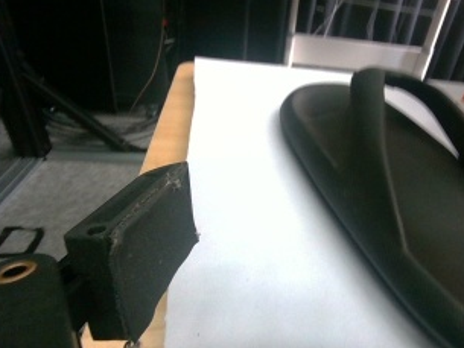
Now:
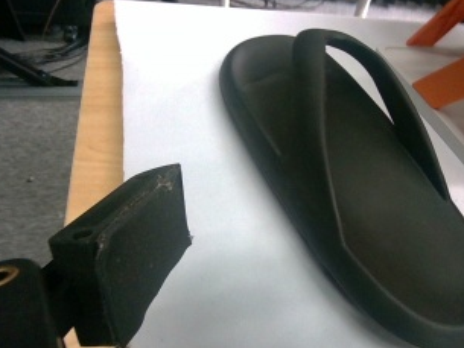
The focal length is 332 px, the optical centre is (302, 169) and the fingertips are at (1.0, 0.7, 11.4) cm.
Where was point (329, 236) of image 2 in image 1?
[388, 238]
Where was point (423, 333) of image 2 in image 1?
out of view
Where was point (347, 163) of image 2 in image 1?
[408, 185]
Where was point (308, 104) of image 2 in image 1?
[366, 120]
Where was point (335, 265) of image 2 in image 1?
[395, 272]
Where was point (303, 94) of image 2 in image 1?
[361, 113]
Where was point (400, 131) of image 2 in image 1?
out of view
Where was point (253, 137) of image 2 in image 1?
[310, 156]
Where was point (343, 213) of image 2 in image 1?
[405, 220]
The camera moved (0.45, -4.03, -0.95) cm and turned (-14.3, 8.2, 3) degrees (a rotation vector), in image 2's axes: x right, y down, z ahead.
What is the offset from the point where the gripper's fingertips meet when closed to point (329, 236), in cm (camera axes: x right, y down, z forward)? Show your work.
In image 1: (388, 238)
Lens distortion: small
With the camera's turn undone = (388, 238) rotated by (14.3, -8.2, -3) degrees = (339, 150)
Disparity in y = 150 - 236 = -86 px
Pixels from centre = 150 - 169 = -19 px
Depth = (focal length × move down - pixels from centre × move ahead) / disparity = (332 × (-4.03) - (-19) × (-0.95)) / (-86) = (-1337.96 - 18.05) / (-86) = -1356.01 / (-86) = 15.8 cm
Right of the camera = (x - centre x) × depth / focal length = (329 - 302) × 15.8 / 332 = 1.3 cm
Down from the camera = (y - centre y) × depth / focal length = (236 - 169) × 15.8 / 332 = 3.2 cm
Offset = (right, down, depth) - fingertips = (1.3, 3.2, 15.8) - (1.0, 0.7, 11.4) = (0.3, 2.5, 4.4) cm
Is that point where the fingertips would close? no
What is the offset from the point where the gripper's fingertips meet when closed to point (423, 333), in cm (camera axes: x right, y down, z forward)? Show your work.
In image 1: out of view, so can't triangulate
Depth ≈ 14.1 cm
Right of the camera = (x - centre x) × depth / focal length = (423 - 302) × 14.1 / 332 = 5.1 cm
Down from the camera = (y - centre y) × depth / focal length = (333 - 169) × 14.1 / 332 = 7.0 cm
Offset = (right, down, depth) - fingertips = (5.1, 7.0, 14.1) - (1.0, 0.7, 11.4) = (4.1, 6.3, 2.7) cm
Is that point where the fingertips would close? no
